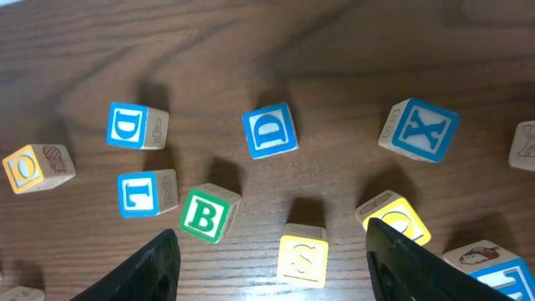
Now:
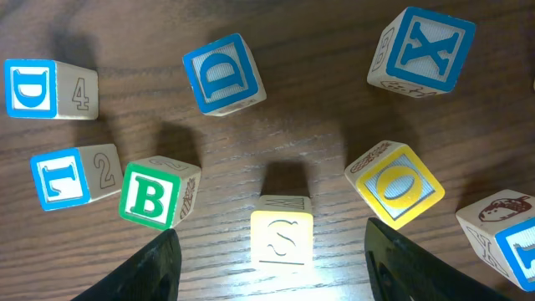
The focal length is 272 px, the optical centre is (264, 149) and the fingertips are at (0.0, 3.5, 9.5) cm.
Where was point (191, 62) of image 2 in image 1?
[248, 119]
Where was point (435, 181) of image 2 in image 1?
[424, 227]
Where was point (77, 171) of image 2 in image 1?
[151, 190]
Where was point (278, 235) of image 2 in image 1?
[300, 256]
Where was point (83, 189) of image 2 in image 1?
[154, 204]
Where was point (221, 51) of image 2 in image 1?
[271, 114]
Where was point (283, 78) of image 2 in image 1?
[313, 133]
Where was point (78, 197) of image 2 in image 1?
[149, 210]
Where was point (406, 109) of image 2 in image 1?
[407, 167]
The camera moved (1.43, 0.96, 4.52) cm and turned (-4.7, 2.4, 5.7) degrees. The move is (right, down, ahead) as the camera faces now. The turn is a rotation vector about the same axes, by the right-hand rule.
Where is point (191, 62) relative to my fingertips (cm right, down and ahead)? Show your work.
Match in image 1: (248, 119)
Lens distortion: small
Without the rotation = (248, 119) rotated by (4.7, -2.4, -5.7) degrees = (232, 98)
Disparity in x = 232 − 191 = 41 px
Pixels from centre = 232 − 264 = -32 px
Depth = (focal length × move right − pixels from centre × move ahead) ÷ disparity = (272 × 1.43 − (-32) × 4.52) ÷ 41 = (388.96 − (-144.64)) ÷ 41 = 533.6 ÷ 41 = 13.0 cm
Right of the camera = (x − centre x) × depth ÷ focal length = (191 − 264) × 13.0 ÷ 272 = -3.5 cm
Down from the camera = (y − centre y) × depth ÷ focal length = (62 − 149) × 13.0 ÷ 272 = -4.2 cm
From the fingertips = (right, down, depth) − fingertips = (-3.5, -4.2, 13.0) − (0.0, 3.5, 9.5) = (-3.5, -7.7, 3.5) cm
Would closing now pinch that exact spot? no
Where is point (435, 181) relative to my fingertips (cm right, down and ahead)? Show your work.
Match in image 1: (424, 227)
Lens distortion: small
Without the rotation = (424, 227) rotated by (4.7, -2.4, -5.7) degrees = (412, 187)
Disparity in x = 412 − 435 = -23 px
Pixels from centre = 412 − 264 = 148 px
Depth = (focal length × move right − pixels from centre × move ahead) ÷ disparity = (272 × 1.43 − 148 × 4.52) ÷ (-23) = (388.96 − 668.96) ÷ (-23) = -280 ÷ (-23) = 12.2 cm
Right of the camera = (x − centre x) × depth ÷ focal length = (435 − 264) × 12.2 ÷ 272 = 7.7 cm
Down from the camera = (y − centre y) × depth ÷ focal length = (181 − 149) × 12.2 ÷ 272 = 1.4 cm
From the fingertips = (right, down, depth) − fingertips = (7.7, 1.4, 12.2) − (0.0, 3.5, 9.5) = (7.7, -2.1, 2.7) cm
Would closing now pinch that exact spot? no
